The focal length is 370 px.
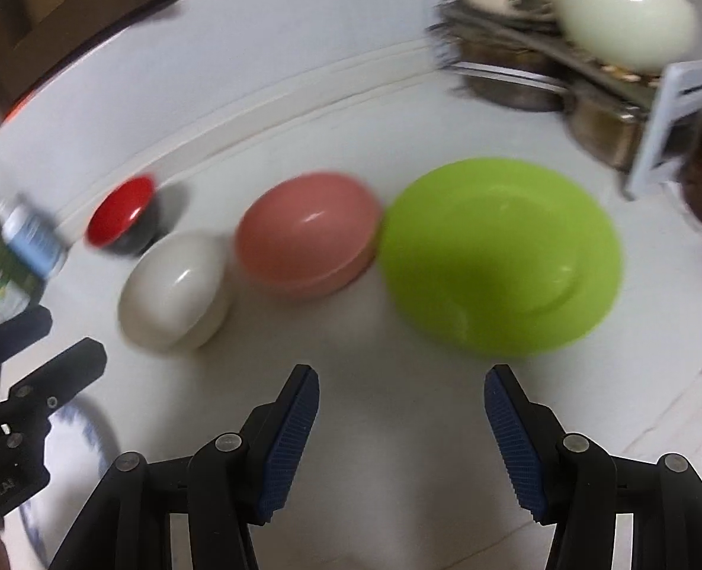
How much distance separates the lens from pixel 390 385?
0.27 meters

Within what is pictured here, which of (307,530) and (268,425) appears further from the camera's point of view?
(307,530)

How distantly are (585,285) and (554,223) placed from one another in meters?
0.08

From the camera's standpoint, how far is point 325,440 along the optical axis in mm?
252

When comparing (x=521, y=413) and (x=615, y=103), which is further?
(x=615, y=103)

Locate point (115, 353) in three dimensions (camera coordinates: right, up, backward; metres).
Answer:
(-0.267, -0.077, -0.344)

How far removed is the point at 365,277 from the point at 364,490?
0.589 feet

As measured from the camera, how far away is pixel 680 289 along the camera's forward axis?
23.8cm

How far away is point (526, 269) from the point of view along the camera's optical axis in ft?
0.95

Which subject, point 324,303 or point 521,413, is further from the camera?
point 324,303

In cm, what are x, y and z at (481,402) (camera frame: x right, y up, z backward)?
(9.2, -8.6, -24.1)

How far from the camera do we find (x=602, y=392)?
21.9 cm

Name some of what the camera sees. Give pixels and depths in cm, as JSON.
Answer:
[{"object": "white countertop", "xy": [336, 150], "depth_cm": 44.5}, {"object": "lime-green plate", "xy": [499, 256], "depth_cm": 30.4}, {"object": "white bowl", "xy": [177, 290], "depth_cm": 36.2}, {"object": "pink bowl", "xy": [307, 235], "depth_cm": 34.8}, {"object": "red bowl", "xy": [119, 213], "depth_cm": 42.2}, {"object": "metal rack", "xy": [514, 38], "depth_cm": 33.0}]

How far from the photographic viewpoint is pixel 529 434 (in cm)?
7.5

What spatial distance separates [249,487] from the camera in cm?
6.9

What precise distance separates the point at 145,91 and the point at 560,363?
1.907ft

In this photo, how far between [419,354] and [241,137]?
16.69 inches

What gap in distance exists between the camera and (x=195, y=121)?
0.47 metres
